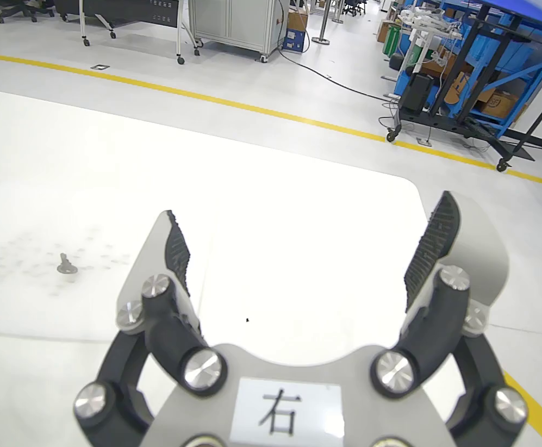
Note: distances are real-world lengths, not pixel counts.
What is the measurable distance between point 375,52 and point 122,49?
3.677 m

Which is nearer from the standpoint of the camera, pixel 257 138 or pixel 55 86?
pixel 257 138

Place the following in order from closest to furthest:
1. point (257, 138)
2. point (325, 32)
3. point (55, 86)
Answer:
1. point (257, 138)
2. point (55, 86)
3. point (325, 32)

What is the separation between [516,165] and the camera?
198.7 centimetres

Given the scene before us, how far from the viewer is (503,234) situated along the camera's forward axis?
55.74 inches

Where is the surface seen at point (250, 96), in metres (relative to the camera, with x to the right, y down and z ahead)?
(-0.179, -1.173, 2.282)

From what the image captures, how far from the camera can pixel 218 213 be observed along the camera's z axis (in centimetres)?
38.1

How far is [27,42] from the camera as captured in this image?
2.604 m

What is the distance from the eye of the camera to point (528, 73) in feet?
6.257

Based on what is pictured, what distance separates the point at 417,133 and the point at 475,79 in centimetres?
74.7

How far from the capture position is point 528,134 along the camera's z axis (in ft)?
6.763

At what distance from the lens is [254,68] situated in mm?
2721

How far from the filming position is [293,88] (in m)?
2.500

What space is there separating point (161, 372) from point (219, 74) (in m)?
2.826

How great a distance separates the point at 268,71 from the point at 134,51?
1497 mm

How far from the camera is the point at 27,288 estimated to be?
28.7 centimetres

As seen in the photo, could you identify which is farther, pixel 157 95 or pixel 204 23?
pixel 204 23

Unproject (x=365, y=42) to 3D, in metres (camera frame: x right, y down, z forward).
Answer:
(1.698, -3.244, 4.125)

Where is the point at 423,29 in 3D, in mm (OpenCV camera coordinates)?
(1404, -1773, 2017)

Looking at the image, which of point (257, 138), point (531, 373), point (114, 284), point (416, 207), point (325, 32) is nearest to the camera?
point (114, 284)

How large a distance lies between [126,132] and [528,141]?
3544 mm

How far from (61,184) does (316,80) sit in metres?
2.919

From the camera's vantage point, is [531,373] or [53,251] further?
[531,373]
